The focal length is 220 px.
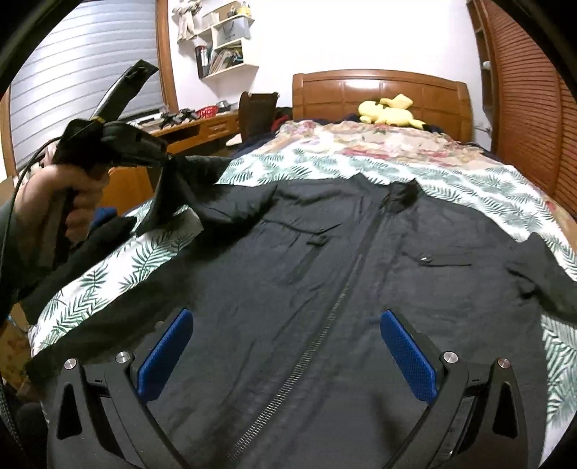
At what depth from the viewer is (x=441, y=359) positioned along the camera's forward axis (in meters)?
0.064

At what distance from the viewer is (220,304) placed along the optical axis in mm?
286

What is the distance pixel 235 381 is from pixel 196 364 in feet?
0.168

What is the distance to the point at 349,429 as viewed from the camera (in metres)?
0.146

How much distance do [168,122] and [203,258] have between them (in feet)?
4.795

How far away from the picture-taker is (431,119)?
114.9cm

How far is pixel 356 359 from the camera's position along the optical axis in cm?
20.6

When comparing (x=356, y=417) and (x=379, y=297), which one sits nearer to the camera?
(x=356, y=417)

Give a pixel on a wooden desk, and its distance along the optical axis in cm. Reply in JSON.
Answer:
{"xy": [195, 130], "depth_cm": 129.4}

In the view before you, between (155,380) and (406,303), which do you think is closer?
(155,380)

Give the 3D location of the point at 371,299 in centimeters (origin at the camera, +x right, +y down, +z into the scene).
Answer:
(10.9, 6.8, 27.2)

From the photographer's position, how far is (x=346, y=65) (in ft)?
4.096

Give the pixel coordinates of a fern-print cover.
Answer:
(325,162)

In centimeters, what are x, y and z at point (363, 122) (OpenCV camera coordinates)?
(49.4, -81.0, 124.9)

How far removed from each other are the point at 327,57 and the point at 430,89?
2.644ft

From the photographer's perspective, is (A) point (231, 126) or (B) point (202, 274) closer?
(B) point (202, 274)

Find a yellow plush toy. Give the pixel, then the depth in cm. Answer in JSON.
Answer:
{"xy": [390, 112], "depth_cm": 116.7}

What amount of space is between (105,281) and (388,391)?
0.455 meters

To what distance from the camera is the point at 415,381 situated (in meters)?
0.069

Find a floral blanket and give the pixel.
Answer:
(379, 141)

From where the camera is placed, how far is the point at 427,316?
23.4cm

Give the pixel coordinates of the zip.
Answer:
[325, 325]

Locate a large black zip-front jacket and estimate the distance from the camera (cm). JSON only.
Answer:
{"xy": [325, 274], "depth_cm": 31.4}
